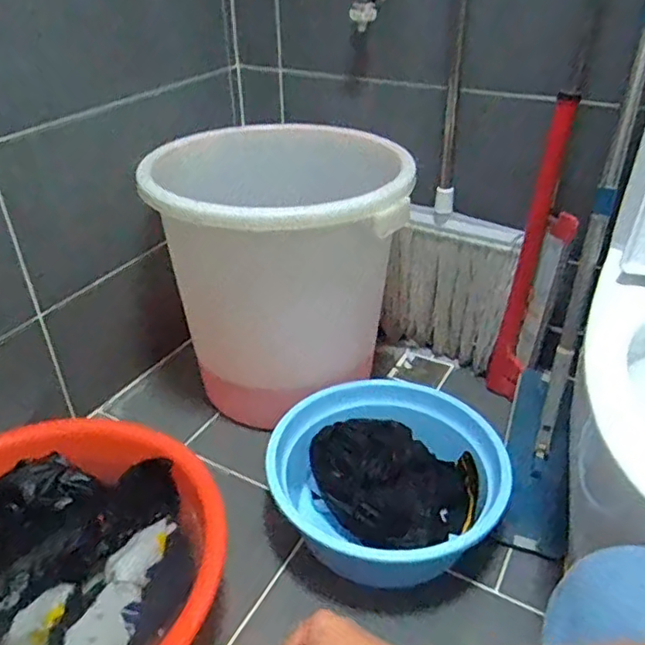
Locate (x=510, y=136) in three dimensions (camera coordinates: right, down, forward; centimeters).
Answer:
(34.1, -33.6, 109.3)

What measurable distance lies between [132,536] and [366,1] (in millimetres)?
1046

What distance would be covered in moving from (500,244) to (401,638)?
0.747m

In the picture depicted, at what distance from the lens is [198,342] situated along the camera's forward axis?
3.850ft

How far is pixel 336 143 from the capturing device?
128.3 centimetres

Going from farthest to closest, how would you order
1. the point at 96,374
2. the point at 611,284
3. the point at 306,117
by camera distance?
1. the point at 306,117
2. the point at 96,374
3. the point at 611,284

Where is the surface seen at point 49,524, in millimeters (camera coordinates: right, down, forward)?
(-400, 296, 885)

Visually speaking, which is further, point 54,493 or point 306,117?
point 306,117

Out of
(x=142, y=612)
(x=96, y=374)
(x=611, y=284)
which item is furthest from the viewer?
(x=96, y=374)

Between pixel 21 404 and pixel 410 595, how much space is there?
741mm

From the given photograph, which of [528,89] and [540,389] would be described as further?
[540,389]

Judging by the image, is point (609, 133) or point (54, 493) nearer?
point (54, 493)

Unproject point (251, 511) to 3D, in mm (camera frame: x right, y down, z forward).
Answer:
(-130, 348, 1111)

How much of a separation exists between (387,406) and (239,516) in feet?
1.111

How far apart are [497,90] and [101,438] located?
0.939 meters

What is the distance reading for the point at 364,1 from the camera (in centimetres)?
118.2

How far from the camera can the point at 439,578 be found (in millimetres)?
926

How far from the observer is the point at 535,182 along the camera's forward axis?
112.1 centimetres

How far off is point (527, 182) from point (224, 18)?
2.613ft

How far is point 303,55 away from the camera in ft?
4.484

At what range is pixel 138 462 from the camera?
0.955 metres

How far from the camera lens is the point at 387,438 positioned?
3.358 feet

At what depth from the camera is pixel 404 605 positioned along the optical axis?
91.8cm
